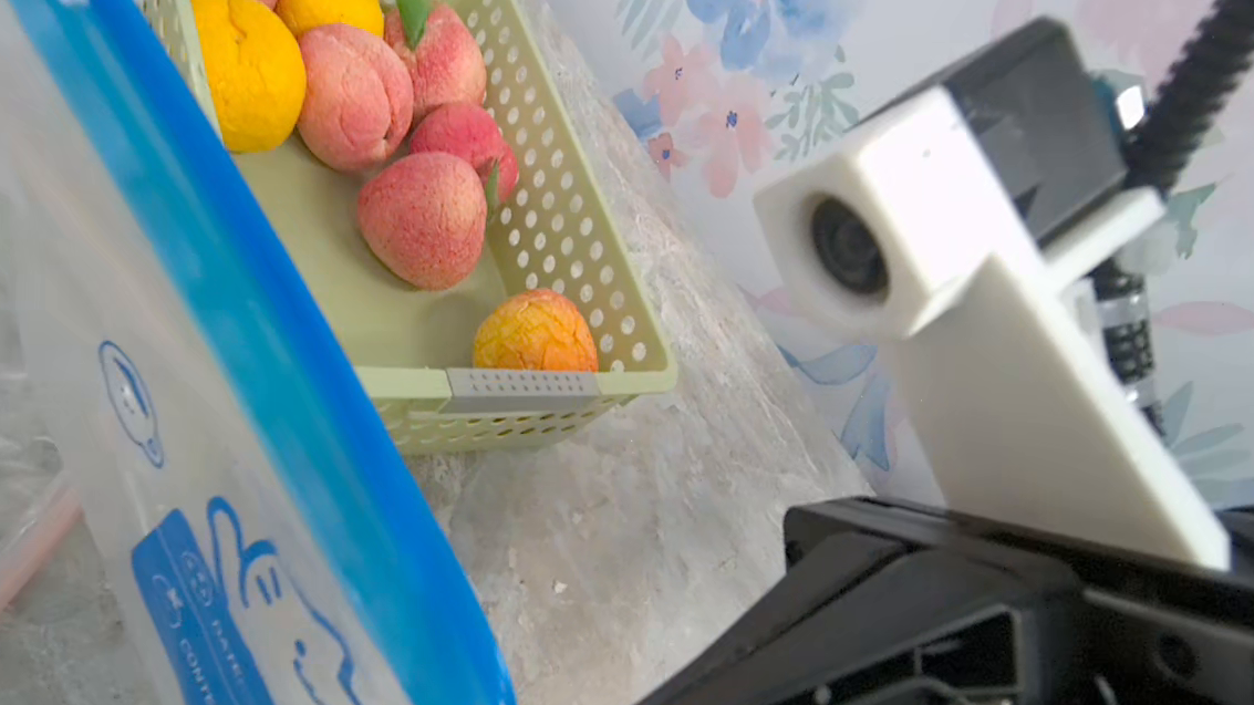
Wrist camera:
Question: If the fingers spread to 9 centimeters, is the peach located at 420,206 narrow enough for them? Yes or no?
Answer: Yes.

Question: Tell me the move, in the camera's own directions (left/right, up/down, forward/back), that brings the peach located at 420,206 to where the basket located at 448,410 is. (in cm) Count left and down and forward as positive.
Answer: (-2.2, 9.1, -7.6)

